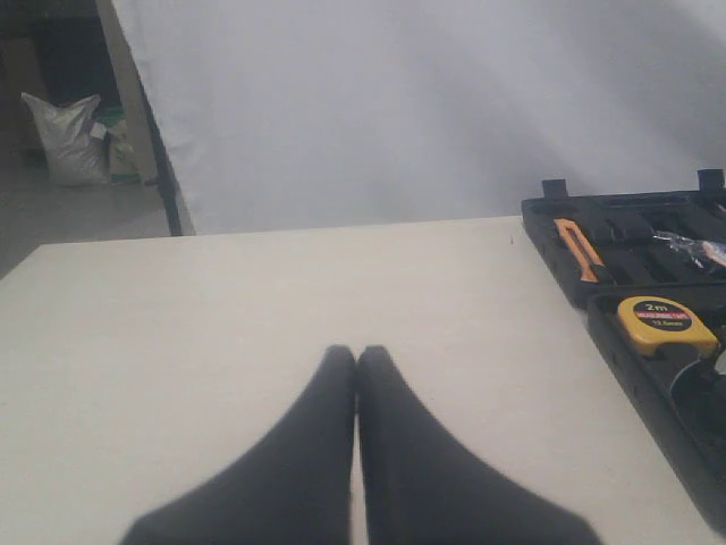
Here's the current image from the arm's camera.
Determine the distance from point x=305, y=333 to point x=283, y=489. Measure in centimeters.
roughly 40.7 centimeters

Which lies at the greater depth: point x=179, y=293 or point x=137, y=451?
I think point x=179, y=293.

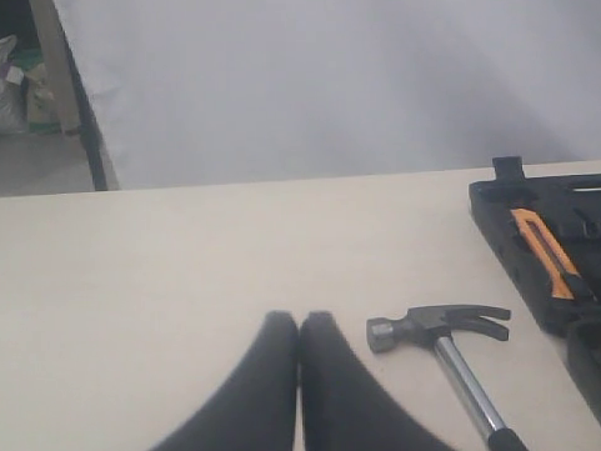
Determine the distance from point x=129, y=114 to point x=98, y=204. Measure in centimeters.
roughly 33.9 centimeters

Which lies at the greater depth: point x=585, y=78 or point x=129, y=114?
I think point x=129, y=114.

